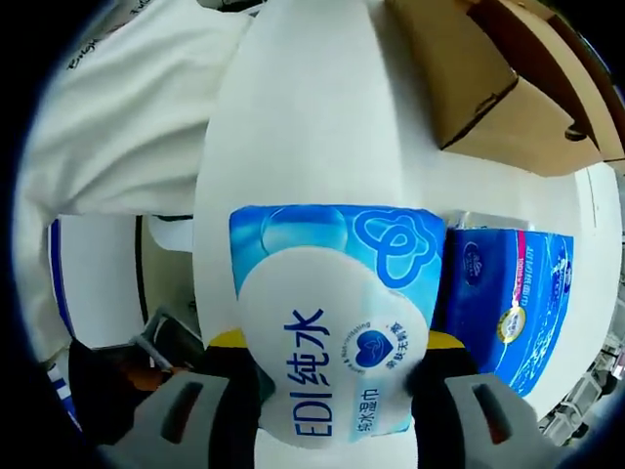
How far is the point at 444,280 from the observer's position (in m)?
0.120

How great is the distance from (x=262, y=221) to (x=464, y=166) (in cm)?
14.8

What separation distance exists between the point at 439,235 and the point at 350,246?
3.7 centimetres

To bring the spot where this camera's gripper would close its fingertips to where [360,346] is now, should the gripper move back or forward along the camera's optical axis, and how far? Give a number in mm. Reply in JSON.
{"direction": "back", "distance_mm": 62}

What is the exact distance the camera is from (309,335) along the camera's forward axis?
0.215 ft

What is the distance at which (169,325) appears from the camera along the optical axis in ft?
1.642

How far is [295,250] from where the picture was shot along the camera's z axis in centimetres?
6.8

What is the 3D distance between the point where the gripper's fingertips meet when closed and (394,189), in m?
0.093

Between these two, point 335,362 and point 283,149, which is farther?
point 283,149

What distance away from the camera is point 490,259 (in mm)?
78

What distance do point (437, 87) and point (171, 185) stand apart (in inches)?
10.89

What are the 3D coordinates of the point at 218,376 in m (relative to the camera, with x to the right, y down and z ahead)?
(-0.043, 0.054, 0.057)

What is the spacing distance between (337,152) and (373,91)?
0.216 feet

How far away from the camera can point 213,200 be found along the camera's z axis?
13.5 cm

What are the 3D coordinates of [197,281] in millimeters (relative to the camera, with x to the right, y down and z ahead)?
(-104, 35, 135)

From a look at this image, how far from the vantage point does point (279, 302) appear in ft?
0.217

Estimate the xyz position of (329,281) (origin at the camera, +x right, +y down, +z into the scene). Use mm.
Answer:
(0, 15, 67)

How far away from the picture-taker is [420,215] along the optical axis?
73 mm

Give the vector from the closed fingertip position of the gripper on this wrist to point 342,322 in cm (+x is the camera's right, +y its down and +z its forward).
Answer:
(-0.7, -2.6, -6.2)

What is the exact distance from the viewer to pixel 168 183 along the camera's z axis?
173 mm

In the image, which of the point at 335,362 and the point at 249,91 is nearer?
the point at 335,362

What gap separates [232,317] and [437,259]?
0.139 m

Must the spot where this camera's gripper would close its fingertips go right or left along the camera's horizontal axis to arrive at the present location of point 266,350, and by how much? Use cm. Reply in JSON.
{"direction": "left", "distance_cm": 3.5}

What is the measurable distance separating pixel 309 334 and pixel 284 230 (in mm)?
37

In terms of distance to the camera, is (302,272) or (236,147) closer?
(302,272)
